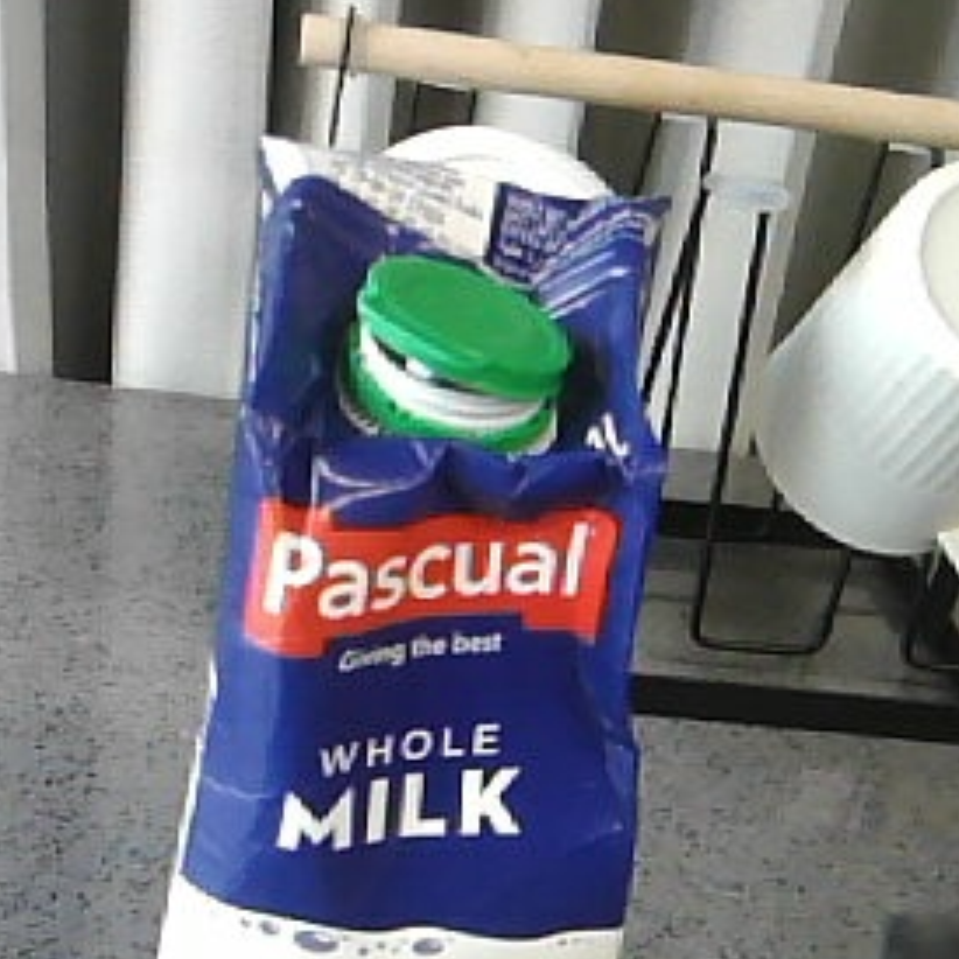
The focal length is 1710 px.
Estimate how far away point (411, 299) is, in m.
0.228
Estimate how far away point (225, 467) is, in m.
0.624
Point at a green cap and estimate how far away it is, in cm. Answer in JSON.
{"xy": [439, 313], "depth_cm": 22.8}
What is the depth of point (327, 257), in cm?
24.0
